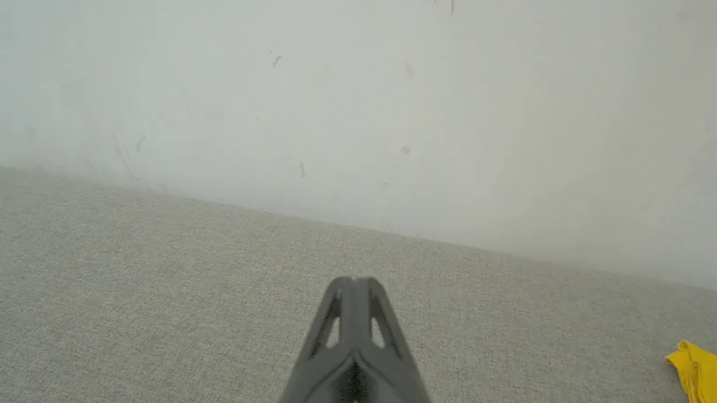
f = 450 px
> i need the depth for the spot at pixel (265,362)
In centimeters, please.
27 centimeters
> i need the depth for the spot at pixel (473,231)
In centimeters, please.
55 centimeters
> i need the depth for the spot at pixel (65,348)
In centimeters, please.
26 centimeters
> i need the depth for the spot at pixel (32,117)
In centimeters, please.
62 centimeters
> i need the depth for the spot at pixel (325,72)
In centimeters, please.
49 centimeters
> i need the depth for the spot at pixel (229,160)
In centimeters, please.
58 centimeters
